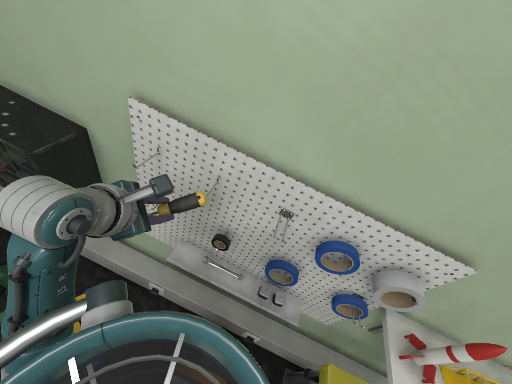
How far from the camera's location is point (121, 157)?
2.220 feet

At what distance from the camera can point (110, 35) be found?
433 mm

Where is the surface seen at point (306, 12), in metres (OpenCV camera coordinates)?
(0.075, -0.266, 0.314)

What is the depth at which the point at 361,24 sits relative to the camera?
30.3 cm

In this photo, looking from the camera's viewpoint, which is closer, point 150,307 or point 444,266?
point 444,266

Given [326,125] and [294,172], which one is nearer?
[326,125]

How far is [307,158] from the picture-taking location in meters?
0.47

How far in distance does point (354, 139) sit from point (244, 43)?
0.26m

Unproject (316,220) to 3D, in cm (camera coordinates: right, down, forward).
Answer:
(15.5, 7.3, 54.4)

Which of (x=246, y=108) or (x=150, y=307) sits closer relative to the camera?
(x=246, y=108)

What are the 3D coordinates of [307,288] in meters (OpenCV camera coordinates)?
(0.188, 0.353, 0.774)

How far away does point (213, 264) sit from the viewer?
0.82 metres

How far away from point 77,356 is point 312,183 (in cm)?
45.9

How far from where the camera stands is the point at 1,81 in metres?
0.63

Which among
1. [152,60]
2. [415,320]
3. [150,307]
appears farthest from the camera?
[150,307]

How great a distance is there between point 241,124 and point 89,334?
1.341 ft

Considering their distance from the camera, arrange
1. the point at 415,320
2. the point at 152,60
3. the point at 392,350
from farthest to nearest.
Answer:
the point at 415,320
the point at 392,350
the point at 152,60

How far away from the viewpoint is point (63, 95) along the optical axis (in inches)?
23.05

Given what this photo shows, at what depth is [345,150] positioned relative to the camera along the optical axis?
42.6 cm

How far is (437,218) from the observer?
45.5cm

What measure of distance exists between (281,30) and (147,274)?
3.734 ft

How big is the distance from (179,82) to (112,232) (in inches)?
13.34

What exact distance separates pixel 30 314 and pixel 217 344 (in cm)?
20.1
